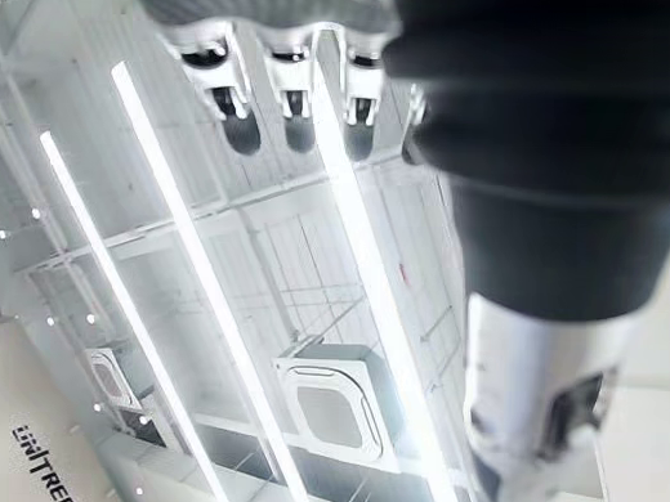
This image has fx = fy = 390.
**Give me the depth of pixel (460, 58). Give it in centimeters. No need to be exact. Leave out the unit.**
5

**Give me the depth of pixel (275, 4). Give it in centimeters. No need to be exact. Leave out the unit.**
7

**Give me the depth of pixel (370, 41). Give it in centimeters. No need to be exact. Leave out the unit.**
10

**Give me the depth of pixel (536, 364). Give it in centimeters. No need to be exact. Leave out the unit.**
6

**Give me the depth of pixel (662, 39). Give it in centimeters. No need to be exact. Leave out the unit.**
4

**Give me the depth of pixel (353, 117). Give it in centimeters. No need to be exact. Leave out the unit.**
19

